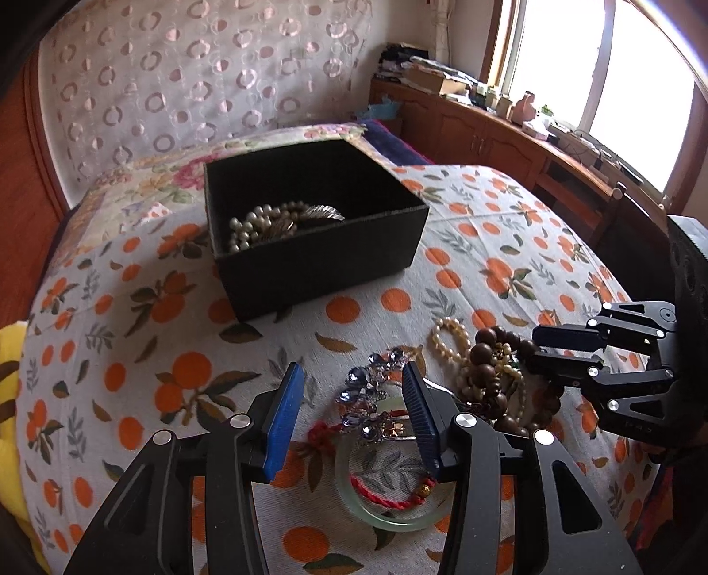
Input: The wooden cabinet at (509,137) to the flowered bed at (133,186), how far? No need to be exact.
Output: Roughly 168 cm in a straight line.
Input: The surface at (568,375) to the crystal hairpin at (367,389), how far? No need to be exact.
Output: Roughly 12 cm in a straight line.
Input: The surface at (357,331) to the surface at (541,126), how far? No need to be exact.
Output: Roughly 156 cm in a straight line.
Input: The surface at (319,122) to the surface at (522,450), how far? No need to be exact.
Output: Roughly 222 cm in a straight line.
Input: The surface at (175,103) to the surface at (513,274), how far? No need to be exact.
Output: Roughly 203 cm in a straight line.
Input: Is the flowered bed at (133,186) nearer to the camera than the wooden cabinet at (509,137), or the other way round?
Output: The closer one is the flowered bed.
